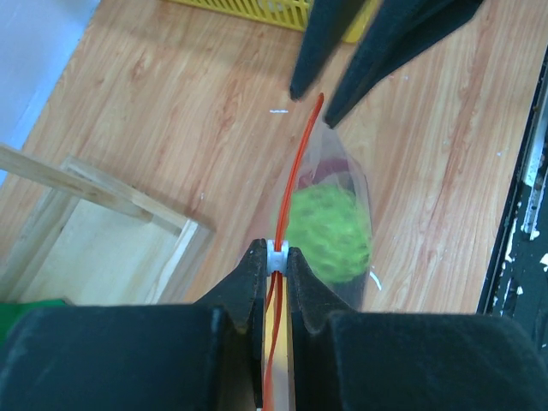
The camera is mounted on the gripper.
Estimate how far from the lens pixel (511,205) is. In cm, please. It's 36.8 centimetres away.
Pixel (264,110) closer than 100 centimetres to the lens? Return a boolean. True
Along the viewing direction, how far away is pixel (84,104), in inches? About 21.5 inches from the camera.
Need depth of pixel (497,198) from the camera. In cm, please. Pixel (497,198) sits about 37.2 centimetres away.
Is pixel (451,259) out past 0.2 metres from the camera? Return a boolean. True
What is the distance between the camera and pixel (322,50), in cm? Estimated at 12.0 centimetres.
